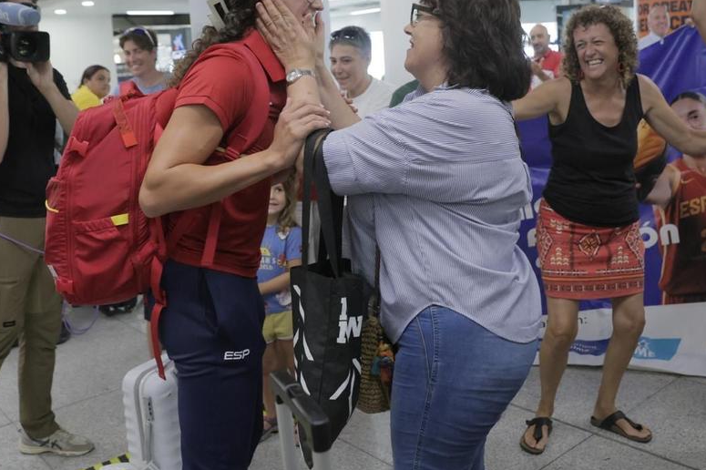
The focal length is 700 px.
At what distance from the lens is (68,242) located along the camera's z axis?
1.48 m

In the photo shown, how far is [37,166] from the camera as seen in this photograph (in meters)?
2.52

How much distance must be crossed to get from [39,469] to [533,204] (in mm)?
2547

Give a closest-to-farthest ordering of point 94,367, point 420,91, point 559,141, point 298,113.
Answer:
point 298,113 < point 420,91 < point 559,141 < point 94,367

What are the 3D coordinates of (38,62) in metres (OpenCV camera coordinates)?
(-1.08, -0.59, 2.37)

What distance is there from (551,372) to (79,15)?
16.4 meters

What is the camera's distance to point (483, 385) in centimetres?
135

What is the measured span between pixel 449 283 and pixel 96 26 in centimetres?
1758

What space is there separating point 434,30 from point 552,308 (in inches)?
67.7

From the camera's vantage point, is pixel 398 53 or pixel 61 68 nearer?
pixel 398 53

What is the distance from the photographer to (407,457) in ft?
4.68

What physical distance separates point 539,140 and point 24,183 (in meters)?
2.36

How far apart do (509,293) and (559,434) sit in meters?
1.79

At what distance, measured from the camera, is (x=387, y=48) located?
24.7 feet

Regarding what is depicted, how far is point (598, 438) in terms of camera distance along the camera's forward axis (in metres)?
2.87

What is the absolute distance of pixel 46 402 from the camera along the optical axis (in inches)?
114

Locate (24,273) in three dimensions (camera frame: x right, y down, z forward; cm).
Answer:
(-117, 14, 251)

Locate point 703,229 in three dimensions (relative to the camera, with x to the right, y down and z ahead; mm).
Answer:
(1708, -30, 3390)

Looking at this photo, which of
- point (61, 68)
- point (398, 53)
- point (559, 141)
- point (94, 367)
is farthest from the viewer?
point (61, 68)

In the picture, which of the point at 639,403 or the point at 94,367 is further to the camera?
the point at 94,367

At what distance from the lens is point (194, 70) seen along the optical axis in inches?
52.9

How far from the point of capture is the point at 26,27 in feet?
7.59

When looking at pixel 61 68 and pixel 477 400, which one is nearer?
pixel 477 400
